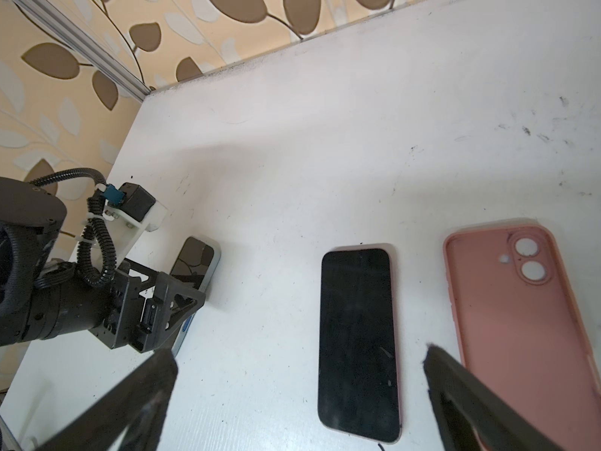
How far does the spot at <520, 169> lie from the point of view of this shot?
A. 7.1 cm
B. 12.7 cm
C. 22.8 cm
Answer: C
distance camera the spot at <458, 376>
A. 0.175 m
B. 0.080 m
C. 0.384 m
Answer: B
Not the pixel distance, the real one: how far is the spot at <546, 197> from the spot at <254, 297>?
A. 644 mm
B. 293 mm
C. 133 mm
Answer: B
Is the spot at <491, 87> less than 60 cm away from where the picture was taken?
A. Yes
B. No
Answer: A
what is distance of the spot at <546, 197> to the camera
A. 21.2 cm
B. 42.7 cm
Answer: A
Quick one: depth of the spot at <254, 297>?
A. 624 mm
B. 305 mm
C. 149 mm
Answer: B
